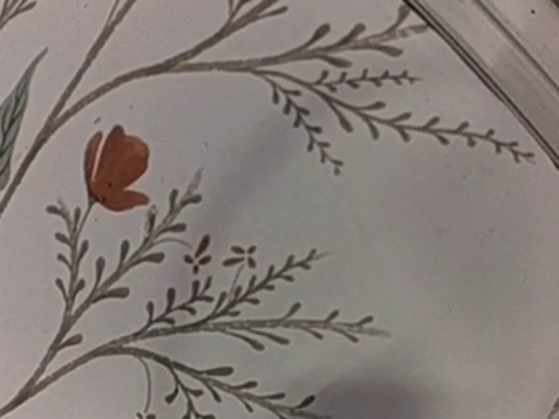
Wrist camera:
Question: What depth does the camera see the spot at (354, 381) at? Reply in plain English.
Answer: The spot at (354, 381) sits 3.7 inches from the camera.

Question: If you measured straight from the spot at (224, 232) to the spot at (133, 370) with a ruler, what would you get? Reply in plain English.
Answer: Measured point to point, the spot at (224, 232) and the spot at (133, 370) are 1.4 inches apart.

Question: Camera distance of the spot at (15, 343)? Reply in plain English.
Answer: In this image, the depth of the spot at (15, 343) is roughly 4.5 inches.

